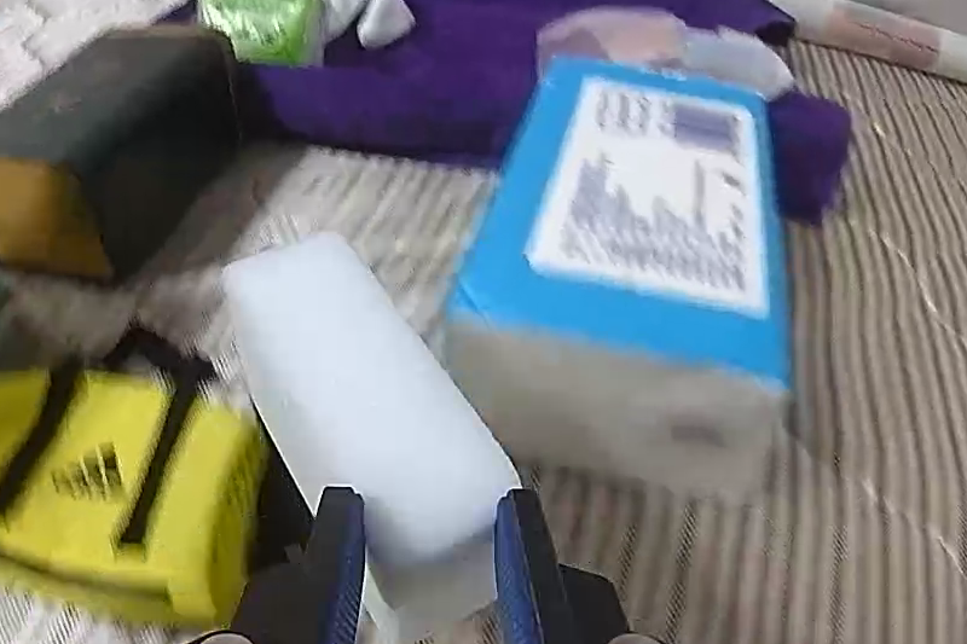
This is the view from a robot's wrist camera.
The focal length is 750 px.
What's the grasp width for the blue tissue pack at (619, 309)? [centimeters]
8.7 centimeters
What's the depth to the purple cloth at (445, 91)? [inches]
12.4 inches
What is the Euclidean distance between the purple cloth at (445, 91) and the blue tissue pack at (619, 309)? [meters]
0.170 meters
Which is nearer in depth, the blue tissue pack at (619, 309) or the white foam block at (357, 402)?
The white foam block
